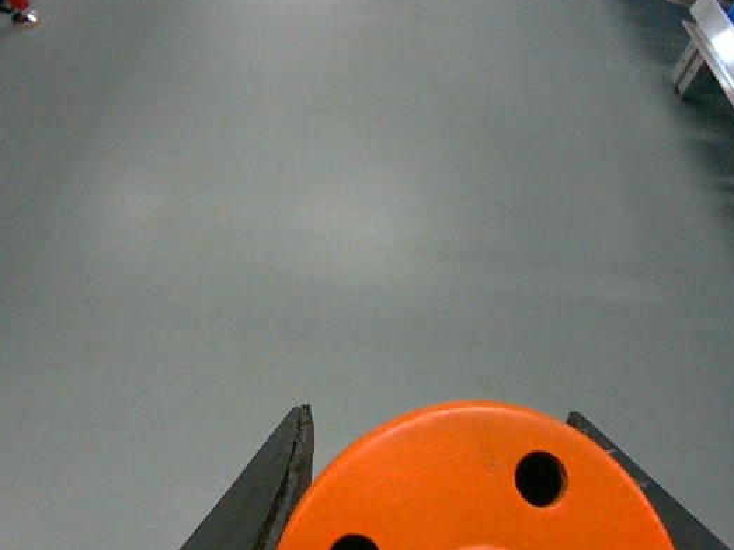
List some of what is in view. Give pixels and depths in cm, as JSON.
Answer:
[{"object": "orange cap", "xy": [476, 507], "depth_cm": 6.2}]

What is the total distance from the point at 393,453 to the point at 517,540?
1.6cm

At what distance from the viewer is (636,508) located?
65 millimetres

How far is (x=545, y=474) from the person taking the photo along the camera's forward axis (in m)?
0.07

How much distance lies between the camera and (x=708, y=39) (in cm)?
152.0

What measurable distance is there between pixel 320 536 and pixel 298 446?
0.056 ft

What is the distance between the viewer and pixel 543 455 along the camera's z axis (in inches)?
2.71

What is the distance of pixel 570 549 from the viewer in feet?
0.22

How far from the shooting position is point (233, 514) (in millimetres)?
69

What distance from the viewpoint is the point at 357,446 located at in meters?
0.07

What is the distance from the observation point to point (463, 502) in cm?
6.2

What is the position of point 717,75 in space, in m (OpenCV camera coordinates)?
(0.933, -0.533, 1.462)

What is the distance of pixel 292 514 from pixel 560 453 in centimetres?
3.6

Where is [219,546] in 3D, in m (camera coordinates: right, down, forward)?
(-0.017, 0.031, 0.064)

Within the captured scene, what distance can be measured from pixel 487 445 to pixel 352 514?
0.68 inches
